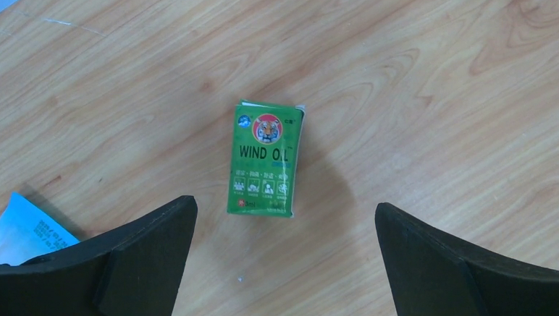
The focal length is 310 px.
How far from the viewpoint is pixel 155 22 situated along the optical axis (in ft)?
0.58

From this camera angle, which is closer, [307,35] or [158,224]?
[158,224]

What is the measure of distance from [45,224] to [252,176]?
12.5 cm

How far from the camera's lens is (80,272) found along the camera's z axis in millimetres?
67

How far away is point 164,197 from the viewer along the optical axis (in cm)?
18.2

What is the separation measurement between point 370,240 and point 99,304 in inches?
5.59

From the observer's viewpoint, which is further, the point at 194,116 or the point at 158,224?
the point at 194,116

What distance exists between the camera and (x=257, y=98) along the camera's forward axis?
177 mm

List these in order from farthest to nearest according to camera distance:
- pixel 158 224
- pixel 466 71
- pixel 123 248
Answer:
pixel 466 71, pixel 158 224, pixel 123 248

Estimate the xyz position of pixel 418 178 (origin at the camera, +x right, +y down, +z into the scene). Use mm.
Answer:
(79, 12, 175)

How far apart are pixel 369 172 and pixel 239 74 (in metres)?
0.09

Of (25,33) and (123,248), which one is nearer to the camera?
(123,248)

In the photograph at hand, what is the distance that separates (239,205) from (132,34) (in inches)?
4.48

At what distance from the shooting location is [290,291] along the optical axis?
181 millimetres

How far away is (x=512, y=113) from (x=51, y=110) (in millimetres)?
262

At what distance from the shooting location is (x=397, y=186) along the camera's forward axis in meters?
0.18

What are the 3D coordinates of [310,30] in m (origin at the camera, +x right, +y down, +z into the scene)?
(0.017, -0.070, 0.174)

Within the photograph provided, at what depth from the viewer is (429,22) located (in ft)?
0.56

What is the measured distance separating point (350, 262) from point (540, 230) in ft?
0.36

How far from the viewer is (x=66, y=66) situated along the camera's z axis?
0.18 m

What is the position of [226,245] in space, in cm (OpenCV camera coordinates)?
(-3.1, 5.1, 18.1)

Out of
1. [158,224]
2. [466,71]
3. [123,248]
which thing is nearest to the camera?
[123,248]

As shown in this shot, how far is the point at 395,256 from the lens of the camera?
0.382ft
